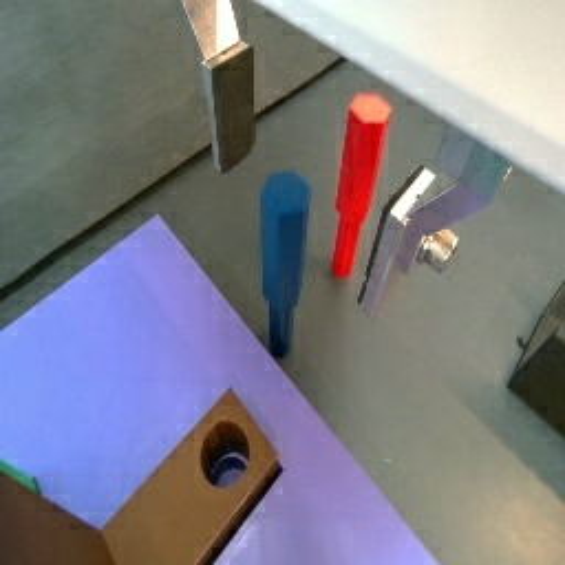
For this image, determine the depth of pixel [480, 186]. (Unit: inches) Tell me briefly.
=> Pixel [480, 186] sits 3.6 in from the camera.
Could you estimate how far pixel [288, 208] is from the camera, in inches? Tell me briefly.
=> Along the camera's viewing axis, pixel [288, 208] is 5.8 in out.
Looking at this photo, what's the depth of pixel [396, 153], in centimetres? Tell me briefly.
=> In camera coordinates, pixel [396, 153] has a depth of 33.0 cm.
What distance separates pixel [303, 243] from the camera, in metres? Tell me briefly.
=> The distance between the lens and pixel [303, 243] is 0.165 m.
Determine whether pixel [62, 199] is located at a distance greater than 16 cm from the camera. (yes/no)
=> yes
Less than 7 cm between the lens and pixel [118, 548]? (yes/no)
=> no
